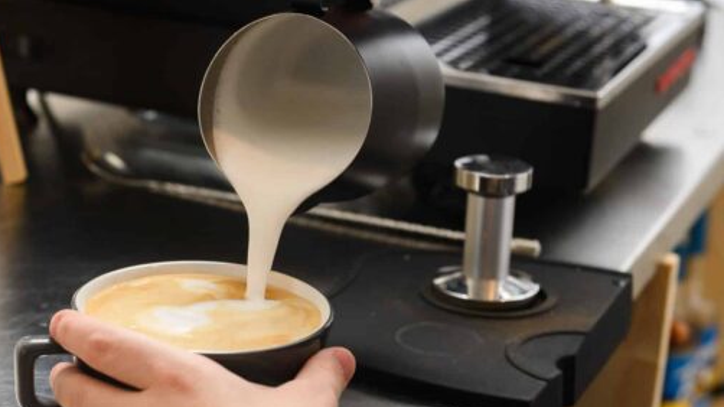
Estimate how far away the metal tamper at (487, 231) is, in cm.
105.6
